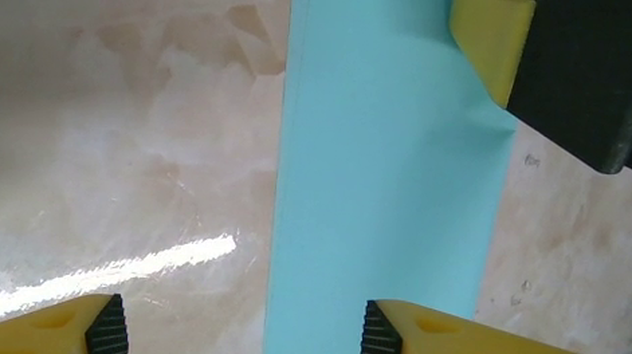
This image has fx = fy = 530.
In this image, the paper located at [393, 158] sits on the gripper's right.
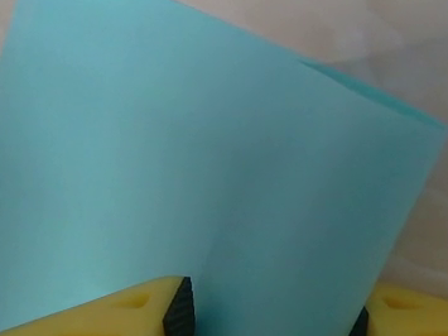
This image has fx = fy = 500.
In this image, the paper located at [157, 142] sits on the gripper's left.
